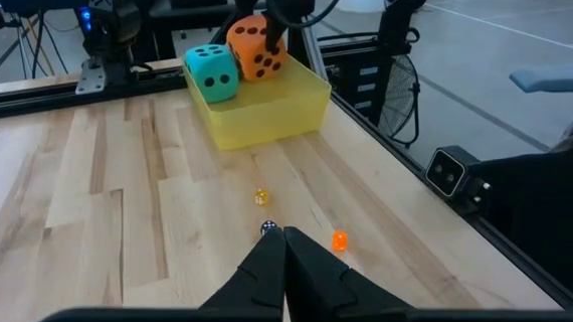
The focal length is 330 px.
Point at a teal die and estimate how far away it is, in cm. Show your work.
Pixel: (213, 71)
Edges: (206, 45), (219, 102)
Apparent size = √((219 − 206)² + (102 − 45)²) = 58 px
Real size ≈ 10.6 cm
Distance from the camera = focal length × real size ÷ apparent size = 330 × 10.6 ÷ 58 = 60.3 cm
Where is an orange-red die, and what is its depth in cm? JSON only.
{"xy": [258, 48], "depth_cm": 53.8}
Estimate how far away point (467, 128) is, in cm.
211.4
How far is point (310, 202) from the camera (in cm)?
38.6
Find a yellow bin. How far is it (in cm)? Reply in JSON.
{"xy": [272, 117], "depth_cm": 46.3}
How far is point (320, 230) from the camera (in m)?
0.353
